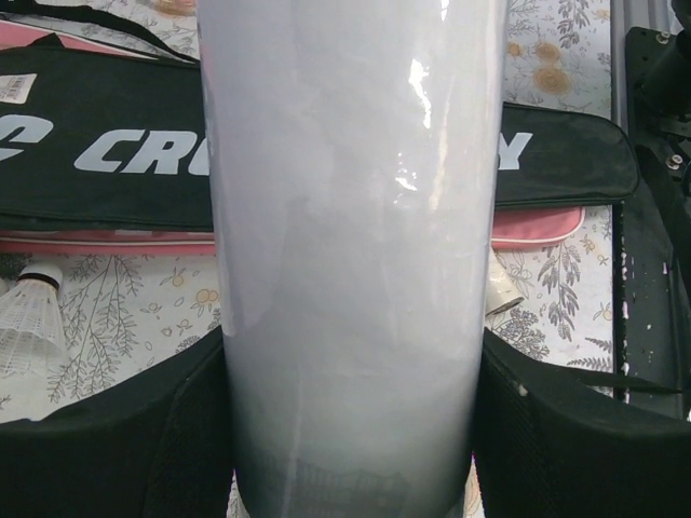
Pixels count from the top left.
How far is it from point (335, 476) over to point (283, 339) in meters? -> 0.030 m
I need the actual distance from point (87, 67) to point (118, 49), not the on-screen one. Answer in meters. -> 0.039 m
Who's closer to the camera, point (118, 49) or point (158, 462)? -> point (158, 462)
